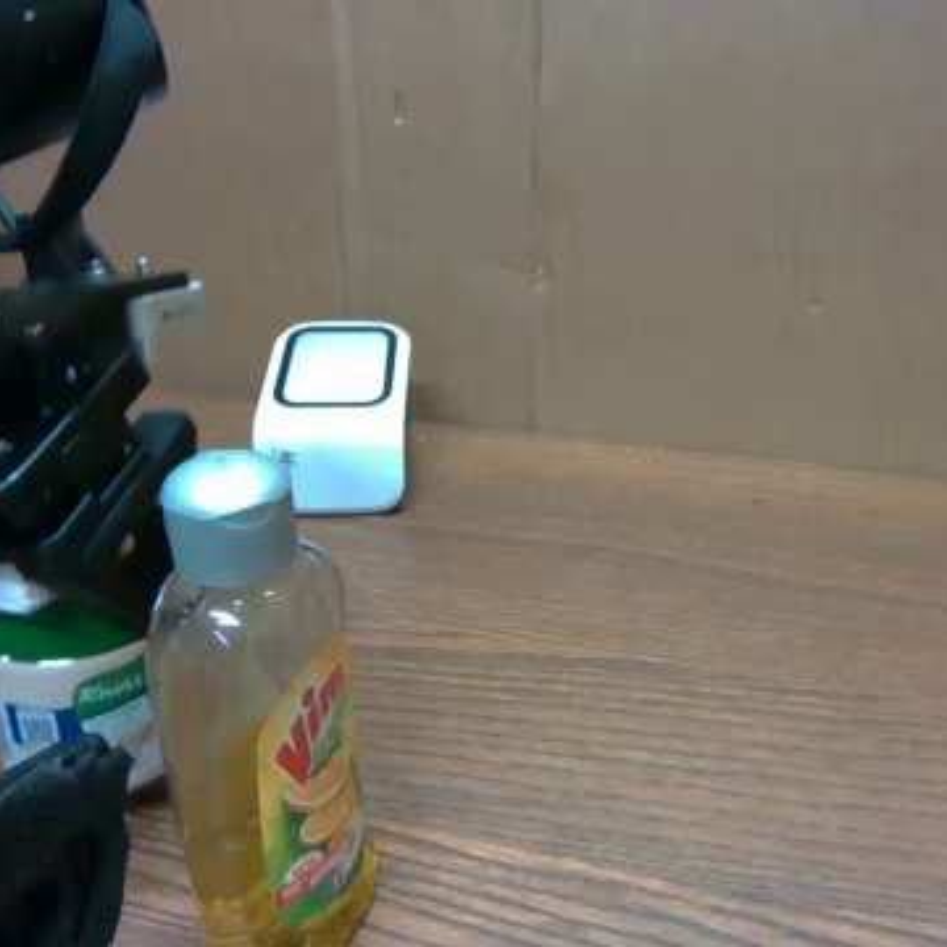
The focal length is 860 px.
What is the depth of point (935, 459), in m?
0.598
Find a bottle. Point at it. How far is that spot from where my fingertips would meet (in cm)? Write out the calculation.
Where the fingertips would meet: pixel (574, 783), depth ≈ 9.5 cm
Bottle: pixel (248, 658), depth ≈ 21.5 cm
Ahead = object depth − fingertip depth = 21.5 − 9.5 = 12.0 cm
Right of the fingertips ≈ -8.3 cm
Down from the fingertips ≈ 1.3 cm
Total distance = √(ahead² + right² + down²) = √(12.0² + (-8.3)² + 1.3²) = 14.6 cm
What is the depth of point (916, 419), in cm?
59.0
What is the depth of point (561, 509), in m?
0.545
